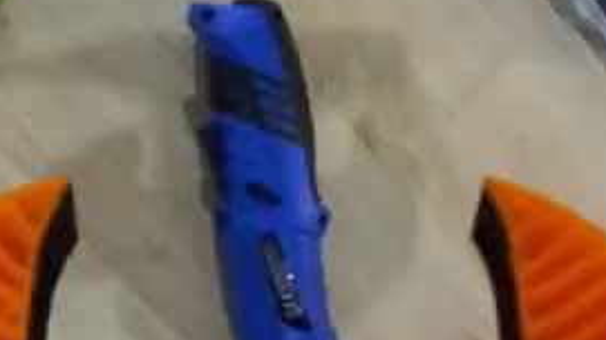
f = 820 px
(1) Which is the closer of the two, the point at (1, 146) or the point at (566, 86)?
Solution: the point at (1, 146)
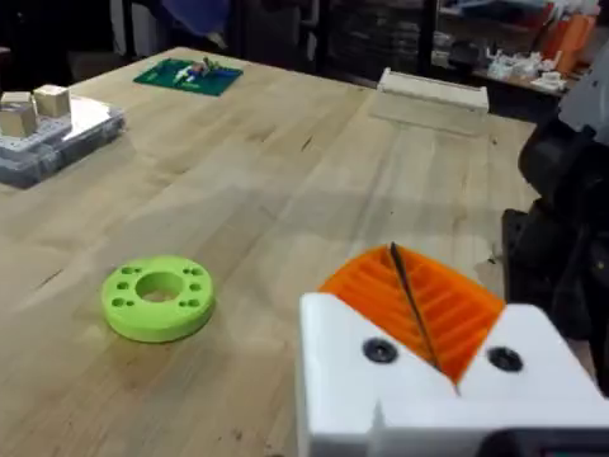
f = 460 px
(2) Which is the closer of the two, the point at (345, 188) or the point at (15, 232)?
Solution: the point at (15, 232)
